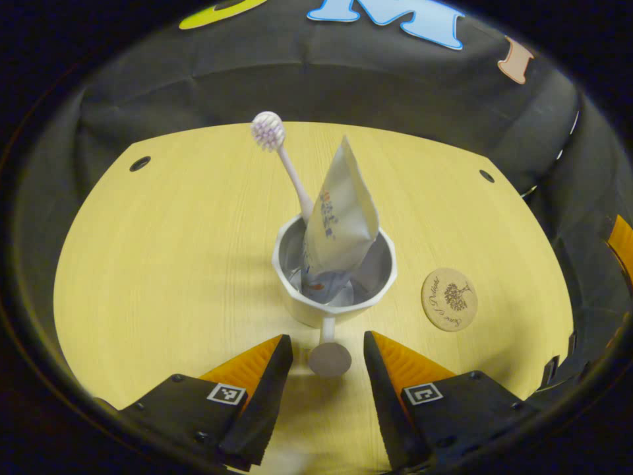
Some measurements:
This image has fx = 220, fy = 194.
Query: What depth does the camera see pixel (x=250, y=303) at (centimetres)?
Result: 21.0
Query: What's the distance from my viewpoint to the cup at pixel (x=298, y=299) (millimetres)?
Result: 119
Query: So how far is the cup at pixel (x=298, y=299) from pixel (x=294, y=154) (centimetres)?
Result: 33.2
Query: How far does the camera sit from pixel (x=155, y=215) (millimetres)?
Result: 262
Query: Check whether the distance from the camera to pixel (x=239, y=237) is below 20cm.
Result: no
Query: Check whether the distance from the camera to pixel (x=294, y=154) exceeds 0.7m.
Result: no
